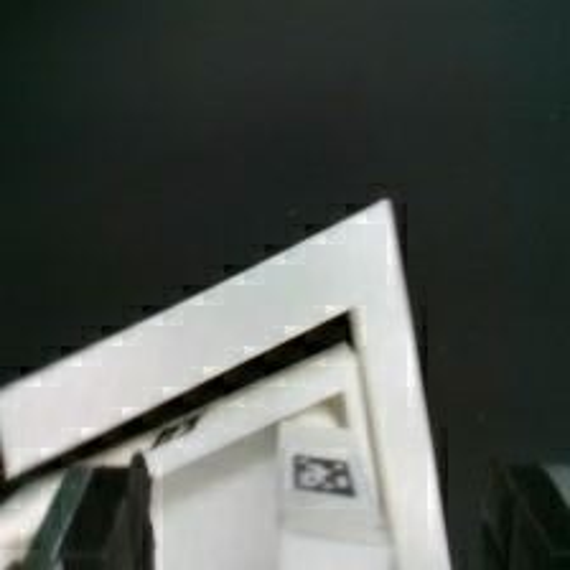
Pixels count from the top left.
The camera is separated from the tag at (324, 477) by 5.2 in.
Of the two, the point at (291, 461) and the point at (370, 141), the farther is the point at (370, 141).
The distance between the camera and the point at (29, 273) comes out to 7.6 in.
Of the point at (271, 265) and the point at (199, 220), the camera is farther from the point at (199, 220).
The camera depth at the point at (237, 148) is 7.6 in.
